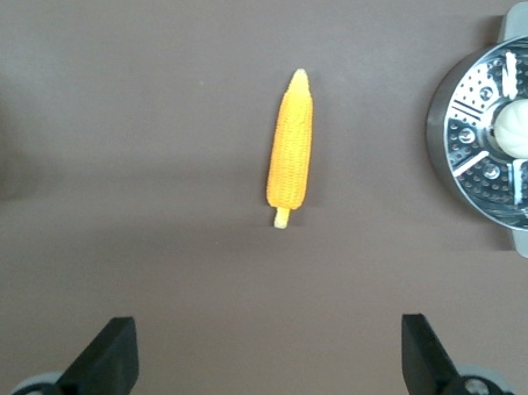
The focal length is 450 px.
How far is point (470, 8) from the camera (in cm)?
58.0
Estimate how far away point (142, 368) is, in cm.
63.4
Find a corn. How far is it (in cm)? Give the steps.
Position in the image: (291, 148)
Opposite edges: (281, 228), (300, 69)
Apparent size = sqrt((300 - 281)^2 + (228 - 69)^2) = 160 px
True size ≈ 20.7 cm
Depth = focal length * true size / apparent size = 450 * 20.7 / 160 = 58.2 cm
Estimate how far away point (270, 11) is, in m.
0.581
